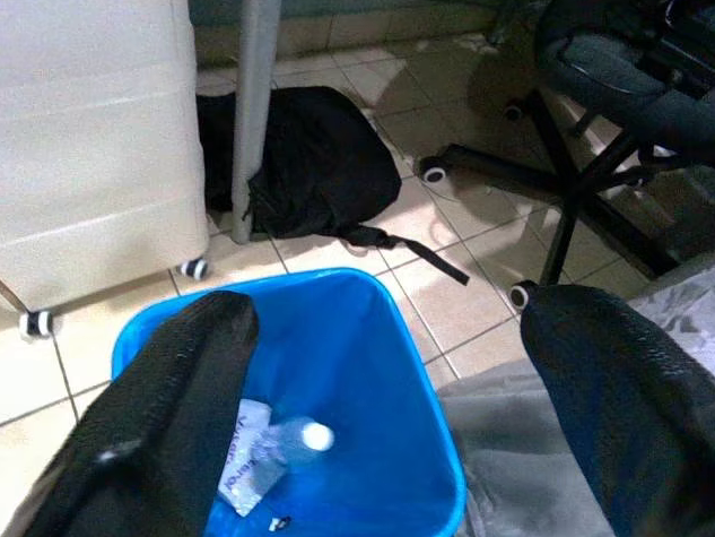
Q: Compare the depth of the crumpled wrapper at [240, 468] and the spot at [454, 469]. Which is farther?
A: The crumpled wrapper at [240, 468].
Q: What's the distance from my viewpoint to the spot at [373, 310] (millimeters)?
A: I'd estimate 455 mm.
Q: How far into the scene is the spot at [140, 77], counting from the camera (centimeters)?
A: I'd say 40.8 cm.
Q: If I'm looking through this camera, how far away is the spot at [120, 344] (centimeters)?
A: 36.3 cm, roughly.
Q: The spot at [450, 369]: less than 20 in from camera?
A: no
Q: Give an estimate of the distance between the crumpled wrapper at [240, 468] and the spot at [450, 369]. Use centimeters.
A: Around 40.5 cm, point to point.
